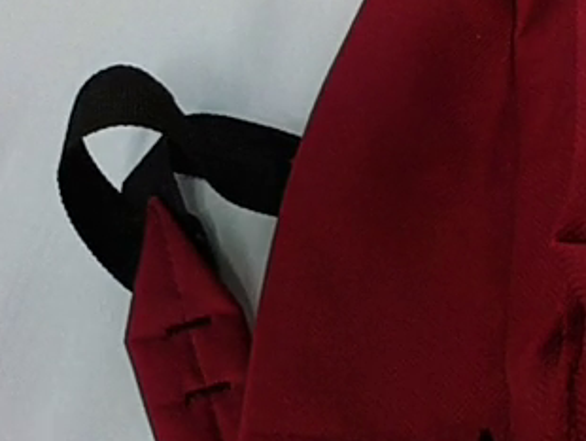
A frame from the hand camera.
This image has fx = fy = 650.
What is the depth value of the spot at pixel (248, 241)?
approx. 24.1 centimetres
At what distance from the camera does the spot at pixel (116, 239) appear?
approx. 23.7 centimetres
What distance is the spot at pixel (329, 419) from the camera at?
approx. 14.9 centimetres
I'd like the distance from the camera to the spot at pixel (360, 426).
approx. 14.6 centimetres
